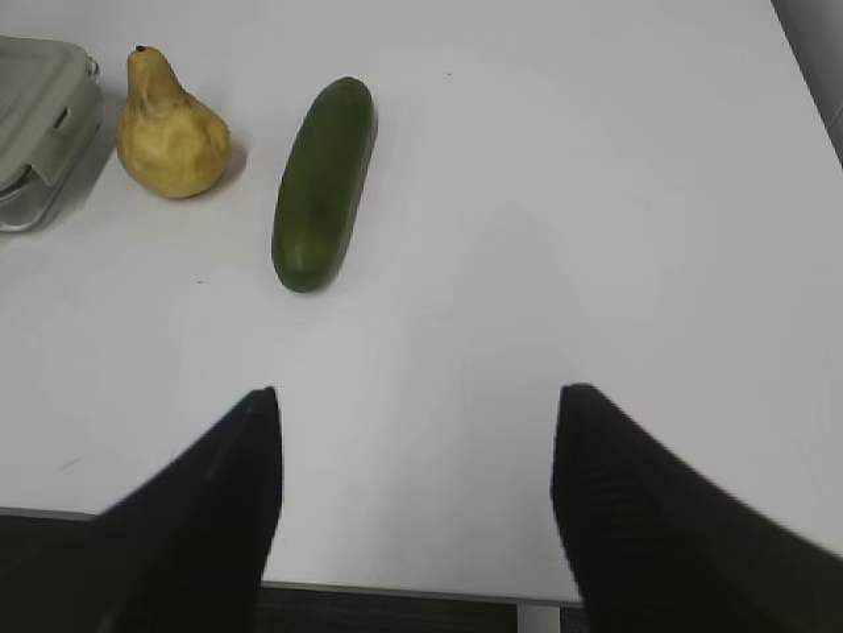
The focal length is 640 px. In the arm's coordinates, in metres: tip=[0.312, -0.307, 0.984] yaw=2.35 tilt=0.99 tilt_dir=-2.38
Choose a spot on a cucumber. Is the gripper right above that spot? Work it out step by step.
Cucumber: at (320, 190)
Going straight down, the gripper lands at: (393, 599)
Offset right in the picture: about -0.049 m
Offset up in the picture: about 0.231 m
Picture right, in the arm's axes = (cos(yaw), sin(yaw)) = (cos(2.35), sin(2.35)) = (-0.703, 0.711)
Picture up, in the arm's axes = (-sin(yaw), cos(yaw)) = (-0.711, -0.703)
Move = offset right * picture right + offset up * picture up = -0.049 * (-0.703, 0.711) + 0.231 * (-0.711, -0.703) = (-0.130, -0.197) m
New position = tip + move = (0.312, -0.307) + (-0.130, -0.197) = (0.182, -0.504) m
Distance to move = sqrt((-0.130)^2 + (-0.197)^2) = 0.236 m
Lined up (within 0.02 m)? 0.236 >= 0.02, so no
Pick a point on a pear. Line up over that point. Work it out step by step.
Pear: at (174, 141)
Going straight down, the gripper lands at: (393, 599)
Offset right in the picture: about -0.139 m
Offset up in the picture: about 0.254 m
Picture right, in the arm's axes = (cos(yaw), sin(yaw)) = (cos(2.35), sin(2.35)) = (-0.703, 0.711)
Picture up, in the arm's axes = (-sin(yaw), cos(yaw)) = (-0.711, -0.703)
Move = offset right * picture right + offset up * picture up = -0.139 * (-0.703, 0.711) + 0.254 * (-0.711, -0.703) = (-0.083, -0.277) m
New position = tip + move = (0.312, -0.307) + (-0.083, -0.277) = (0.229, -0.584) m
Distance to move = sqrt((-0.083)^2 + (-0.277)^2) = 0.289 m
Lined up to begin with (within 0.02 m)? 0.289 >= 0.02, so no
